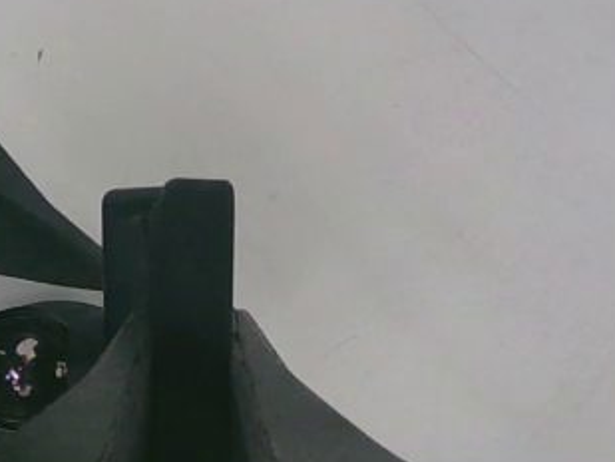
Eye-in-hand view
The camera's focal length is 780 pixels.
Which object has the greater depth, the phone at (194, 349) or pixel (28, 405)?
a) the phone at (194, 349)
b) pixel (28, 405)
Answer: b
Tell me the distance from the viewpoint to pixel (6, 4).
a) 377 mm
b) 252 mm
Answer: a
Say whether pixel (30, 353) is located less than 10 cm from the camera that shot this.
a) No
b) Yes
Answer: a
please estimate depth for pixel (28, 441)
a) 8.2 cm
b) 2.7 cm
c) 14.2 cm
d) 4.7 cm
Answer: a
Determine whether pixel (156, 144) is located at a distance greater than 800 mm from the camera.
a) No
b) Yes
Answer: a
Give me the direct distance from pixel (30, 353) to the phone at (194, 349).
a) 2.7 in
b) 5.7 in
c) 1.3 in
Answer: a
